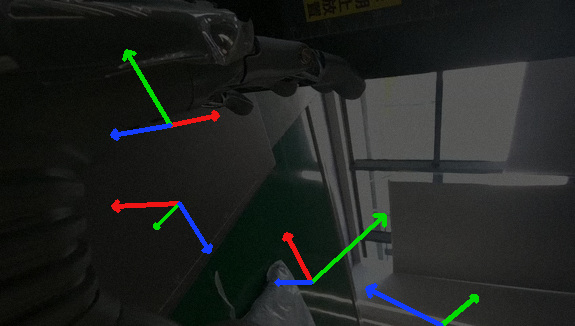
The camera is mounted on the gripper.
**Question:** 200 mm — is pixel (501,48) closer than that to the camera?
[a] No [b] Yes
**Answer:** a

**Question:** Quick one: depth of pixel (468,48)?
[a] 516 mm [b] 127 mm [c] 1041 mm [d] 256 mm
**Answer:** d

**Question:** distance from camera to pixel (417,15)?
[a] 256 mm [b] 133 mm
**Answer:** a

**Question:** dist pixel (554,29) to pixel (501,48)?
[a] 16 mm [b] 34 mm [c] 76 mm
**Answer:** b

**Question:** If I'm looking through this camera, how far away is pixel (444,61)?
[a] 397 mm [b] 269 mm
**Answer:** b

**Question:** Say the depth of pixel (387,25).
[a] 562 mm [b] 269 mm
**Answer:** b

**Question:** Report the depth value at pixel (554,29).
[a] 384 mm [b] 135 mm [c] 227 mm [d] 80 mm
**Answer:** c

